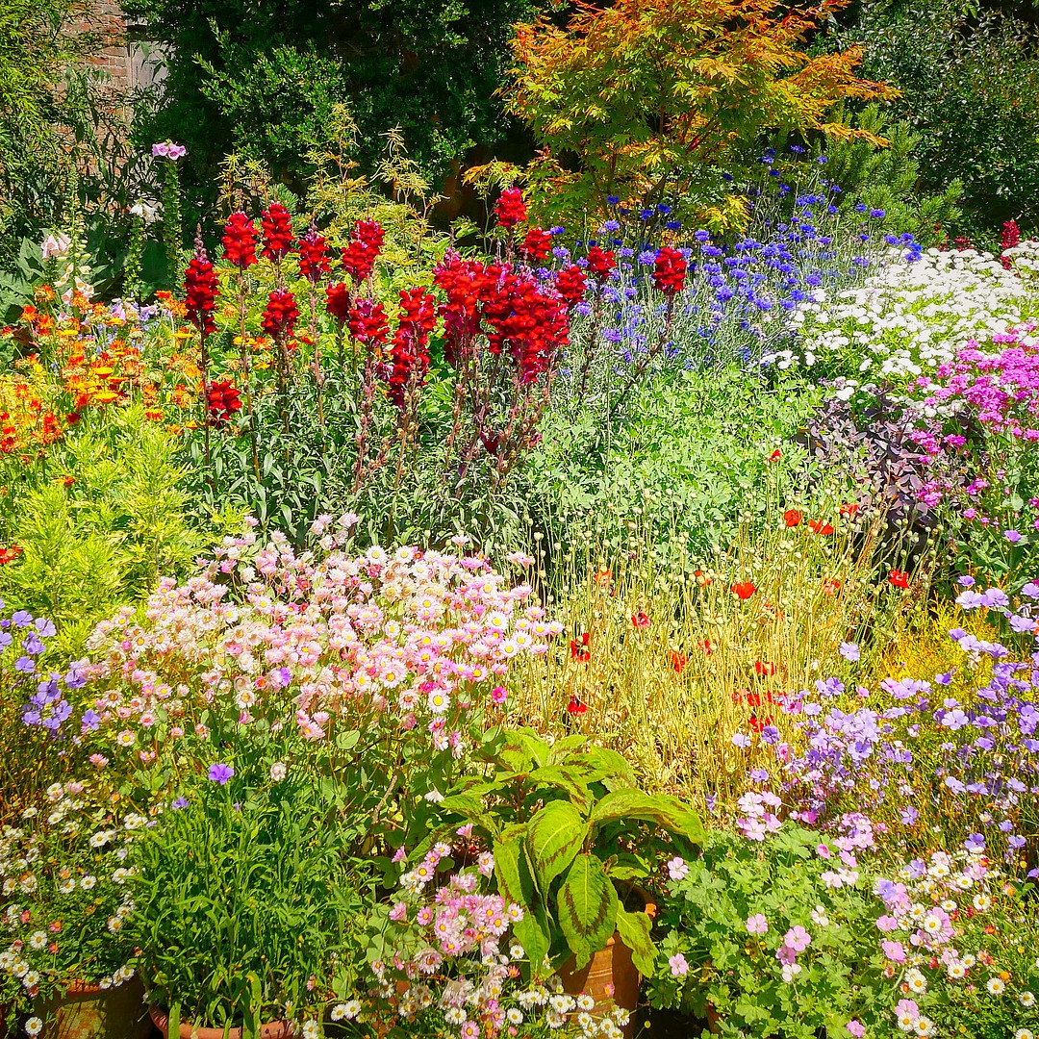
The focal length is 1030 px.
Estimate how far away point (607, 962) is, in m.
2.26
